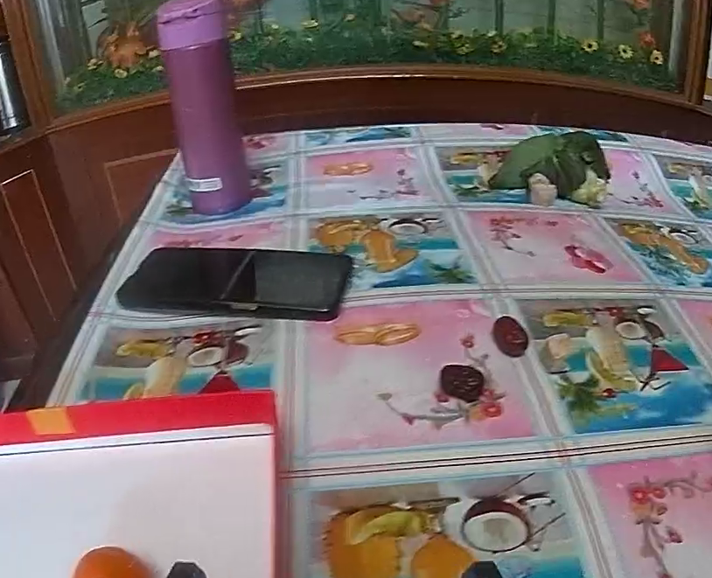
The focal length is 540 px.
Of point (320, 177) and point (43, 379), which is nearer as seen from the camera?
point (43, 379)

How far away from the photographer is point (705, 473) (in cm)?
24.1

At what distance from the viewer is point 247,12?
1.24 meters

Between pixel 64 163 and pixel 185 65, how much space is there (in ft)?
3.55

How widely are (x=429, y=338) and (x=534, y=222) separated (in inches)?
8.40

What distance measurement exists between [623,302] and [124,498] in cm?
35.9

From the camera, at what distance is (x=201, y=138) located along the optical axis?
1.587 ft

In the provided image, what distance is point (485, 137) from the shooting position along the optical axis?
629mm

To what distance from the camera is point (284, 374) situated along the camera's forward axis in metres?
0.32

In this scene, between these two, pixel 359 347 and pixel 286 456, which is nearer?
pixel 286 456

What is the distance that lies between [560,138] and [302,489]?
462mm

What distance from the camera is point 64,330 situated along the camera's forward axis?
361mm

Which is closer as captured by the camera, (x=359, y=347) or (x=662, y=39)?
(x=359, y=347)

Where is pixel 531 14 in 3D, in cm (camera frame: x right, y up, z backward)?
(46.8, 78.1, -128.6)

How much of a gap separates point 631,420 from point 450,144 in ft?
1.39

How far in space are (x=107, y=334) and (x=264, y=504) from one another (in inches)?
7.86

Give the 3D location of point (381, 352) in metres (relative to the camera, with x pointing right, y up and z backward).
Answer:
(0.016, -0.039, -0.329)

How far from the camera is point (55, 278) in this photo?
55.69 inches

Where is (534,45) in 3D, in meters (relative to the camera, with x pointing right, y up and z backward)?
(0.476, 0.694, -1.311)

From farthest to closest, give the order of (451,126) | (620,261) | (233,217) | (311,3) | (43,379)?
(311,3), (451,126), (233,217), (620,261), (43,379)

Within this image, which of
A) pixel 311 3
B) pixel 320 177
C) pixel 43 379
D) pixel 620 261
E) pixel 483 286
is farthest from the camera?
pixel 311 3

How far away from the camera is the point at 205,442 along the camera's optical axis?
9.95 inches

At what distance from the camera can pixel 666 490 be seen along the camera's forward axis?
0.767ft
